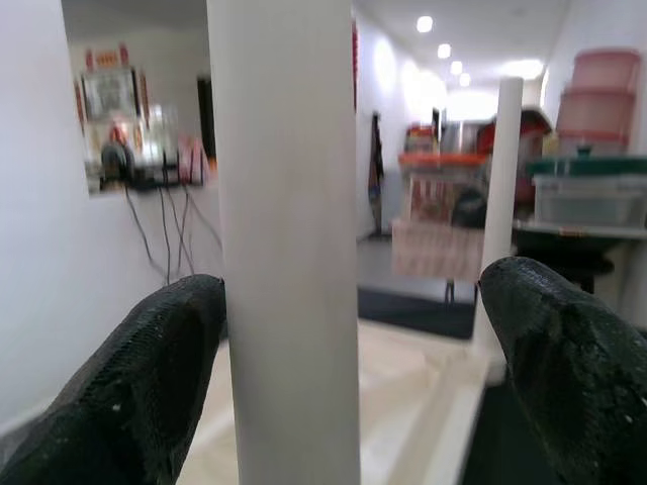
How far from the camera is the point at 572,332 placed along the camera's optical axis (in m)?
0.066

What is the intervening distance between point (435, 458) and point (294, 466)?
35.9cm

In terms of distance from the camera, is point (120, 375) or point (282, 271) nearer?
point (120, 375)

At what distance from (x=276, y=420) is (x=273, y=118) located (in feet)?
0.212

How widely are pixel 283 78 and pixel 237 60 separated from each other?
0.010m

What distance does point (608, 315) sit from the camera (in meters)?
0.067

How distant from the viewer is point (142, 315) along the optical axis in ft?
0.243

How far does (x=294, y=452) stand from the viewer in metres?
0.090

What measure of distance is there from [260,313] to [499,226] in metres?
0.502

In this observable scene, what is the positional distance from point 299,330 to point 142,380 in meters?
0.034

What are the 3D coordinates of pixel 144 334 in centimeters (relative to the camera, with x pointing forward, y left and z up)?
(6.9, 3.0, -1.7)

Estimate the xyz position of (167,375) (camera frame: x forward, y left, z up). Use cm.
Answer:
(6.9, 2.6, -2.4)

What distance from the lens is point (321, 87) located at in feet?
0.276

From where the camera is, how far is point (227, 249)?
0.090 m

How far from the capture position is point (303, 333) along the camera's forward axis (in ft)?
0.291

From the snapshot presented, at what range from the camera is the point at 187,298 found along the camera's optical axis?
79 millimetres

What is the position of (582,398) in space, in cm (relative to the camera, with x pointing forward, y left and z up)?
(6.3, -4.1, -2.5)

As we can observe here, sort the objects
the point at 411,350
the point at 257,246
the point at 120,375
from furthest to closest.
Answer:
the point at 411,350 > the point at 257,246 > the point at 120,375

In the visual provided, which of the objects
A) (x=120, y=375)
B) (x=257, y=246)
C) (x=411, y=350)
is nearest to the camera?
(x=120, y=375)

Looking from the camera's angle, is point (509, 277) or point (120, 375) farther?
point (509, 277)

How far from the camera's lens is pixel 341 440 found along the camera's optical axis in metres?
0.094

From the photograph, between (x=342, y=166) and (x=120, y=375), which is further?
(x=342, y=166)
